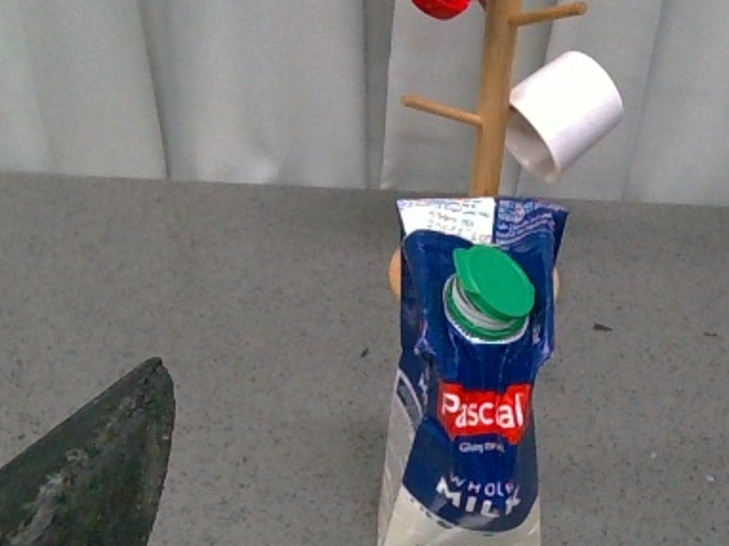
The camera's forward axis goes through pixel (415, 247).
**Question:** Where would the cup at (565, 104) be in the camera's coordinate system (x forward, y left, z up)? Give x, y, z in centimetres.
**Answer:** [50.4, -9.9, 9.6]

**Question:** If the gripper had to move its fingertip point to the wooden mug tree, what x, y, z displacement in centimetres along the camera axes (x forward, y left, z up) would that be?
**Answer:** [36.2, -4.5, 15.9]

